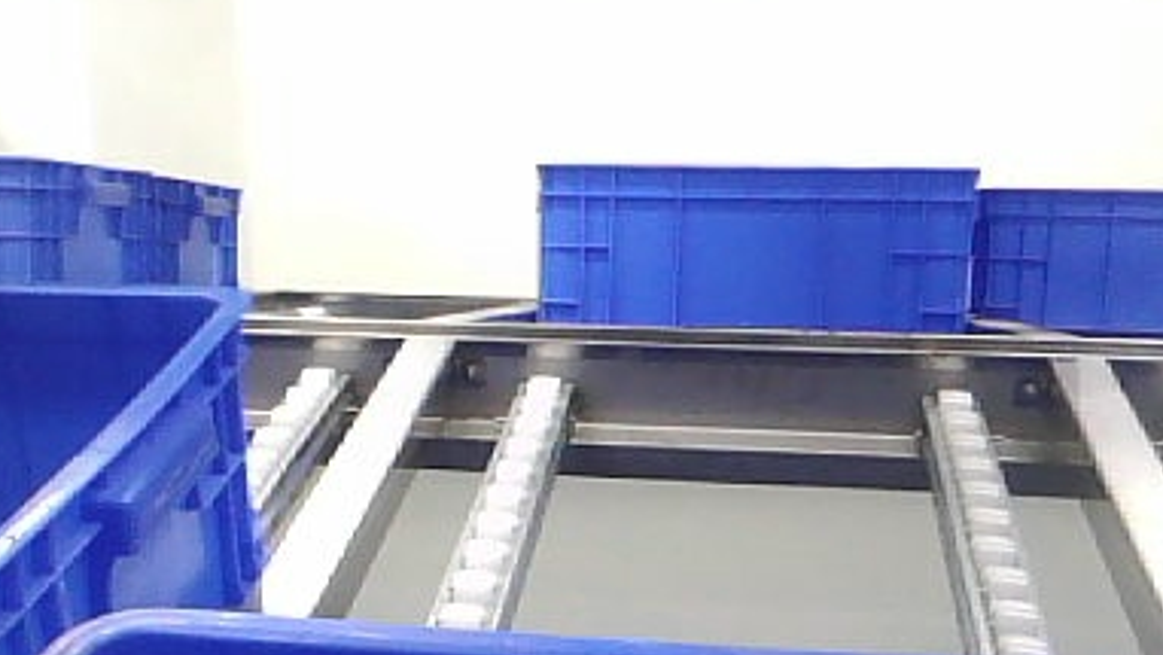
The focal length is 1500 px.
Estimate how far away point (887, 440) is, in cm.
113.6
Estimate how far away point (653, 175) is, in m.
1.507
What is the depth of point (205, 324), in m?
0.803
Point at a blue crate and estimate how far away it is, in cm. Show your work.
Pixel: (646, 245)
Endpoints: (543, 244), (969, 251)
Apparent size = √((969 - 543)² + (251 - 244)²) = 426 px
Physical size ≈ 42.1 cm
Depth = focal length × physical size / apparent size = 1500 × 42.1 / 426 = 148.2 cm
